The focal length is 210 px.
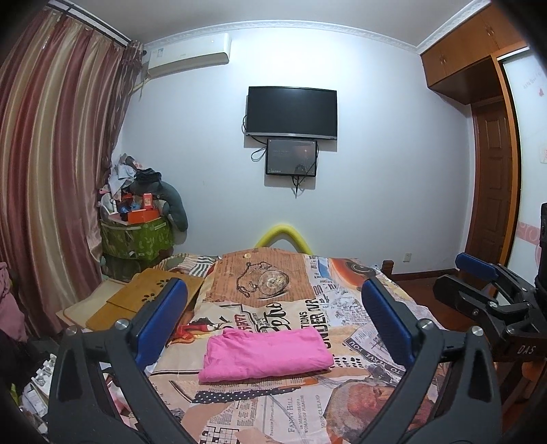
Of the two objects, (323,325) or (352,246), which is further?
(352,246)

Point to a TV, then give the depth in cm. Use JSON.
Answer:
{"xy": [292, 113], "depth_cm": 151.4}

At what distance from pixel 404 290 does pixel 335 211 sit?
1.058 meters

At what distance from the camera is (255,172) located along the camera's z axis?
5.561ft

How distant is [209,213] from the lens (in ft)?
5.826

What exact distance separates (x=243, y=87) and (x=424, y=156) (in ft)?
5.886

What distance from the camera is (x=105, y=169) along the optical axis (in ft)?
4.797

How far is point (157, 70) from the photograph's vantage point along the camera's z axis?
4.705 ft

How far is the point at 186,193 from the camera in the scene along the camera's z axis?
1744mm

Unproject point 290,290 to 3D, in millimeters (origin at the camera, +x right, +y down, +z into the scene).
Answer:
(62, 276, 793)

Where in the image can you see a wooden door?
[492,191]

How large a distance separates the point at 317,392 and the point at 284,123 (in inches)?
65.02

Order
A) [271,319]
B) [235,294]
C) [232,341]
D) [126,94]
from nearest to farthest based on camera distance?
[232,341] → [271,319] → [235,294] → [126,94]

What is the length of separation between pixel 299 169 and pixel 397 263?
1.340 metres

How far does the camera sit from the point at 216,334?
1.590ft

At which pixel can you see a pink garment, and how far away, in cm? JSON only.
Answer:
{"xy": [267, 353], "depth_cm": 38.4}

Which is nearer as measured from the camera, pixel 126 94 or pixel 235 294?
pixel 235 294

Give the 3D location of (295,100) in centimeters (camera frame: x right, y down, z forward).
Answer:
(17.2, -95.9, 149.1)

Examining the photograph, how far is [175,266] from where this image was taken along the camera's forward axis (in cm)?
106.2

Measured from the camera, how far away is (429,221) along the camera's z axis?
5.639 feet
